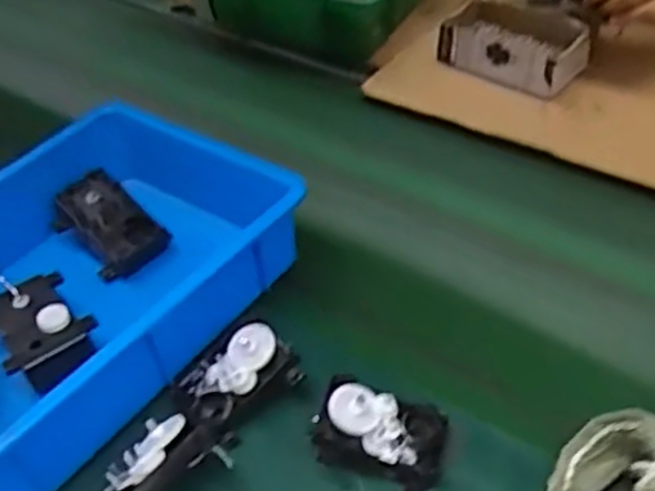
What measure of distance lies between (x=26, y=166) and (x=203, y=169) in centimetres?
17.0

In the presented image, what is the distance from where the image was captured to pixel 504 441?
638mm

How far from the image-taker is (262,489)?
23.73 inches

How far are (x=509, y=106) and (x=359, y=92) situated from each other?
0.677ft

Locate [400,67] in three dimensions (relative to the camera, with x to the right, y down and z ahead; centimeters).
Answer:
(9.9, -24.0, 105.6)

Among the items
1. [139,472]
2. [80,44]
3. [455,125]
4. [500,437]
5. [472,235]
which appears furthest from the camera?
[80,44]

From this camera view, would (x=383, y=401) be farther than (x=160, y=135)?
No

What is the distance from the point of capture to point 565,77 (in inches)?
40.16

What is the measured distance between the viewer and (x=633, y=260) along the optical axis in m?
0.78

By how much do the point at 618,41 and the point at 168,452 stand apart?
0.79 meters

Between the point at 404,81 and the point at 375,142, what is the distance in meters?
0.11

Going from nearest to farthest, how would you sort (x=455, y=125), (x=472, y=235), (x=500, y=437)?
(x=500, y=437) < (x=472, y=235) < (x=455, y=125)

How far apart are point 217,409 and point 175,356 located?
0.06 m

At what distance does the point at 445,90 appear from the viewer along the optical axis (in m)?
1.03

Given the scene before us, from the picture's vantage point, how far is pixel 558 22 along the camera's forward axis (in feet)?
3.54

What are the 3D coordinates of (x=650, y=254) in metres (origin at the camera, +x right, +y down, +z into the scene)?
(0.333, 0.009, 0.781)

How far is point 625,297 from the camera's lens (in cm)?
76.4

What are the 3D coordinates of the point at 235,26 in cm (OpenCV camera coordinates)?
(-13.5, -32.2, 116.3)

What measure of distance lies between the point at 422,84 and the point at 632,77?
0.925 ft

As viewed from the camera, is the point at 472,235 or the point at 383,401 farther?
the point at 472,235

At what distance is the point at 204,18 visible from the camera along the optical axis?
119.1 cm

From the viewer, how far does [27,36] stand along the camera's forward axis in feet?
4.40

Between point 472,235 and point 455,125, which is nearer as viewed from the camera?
point 472,235
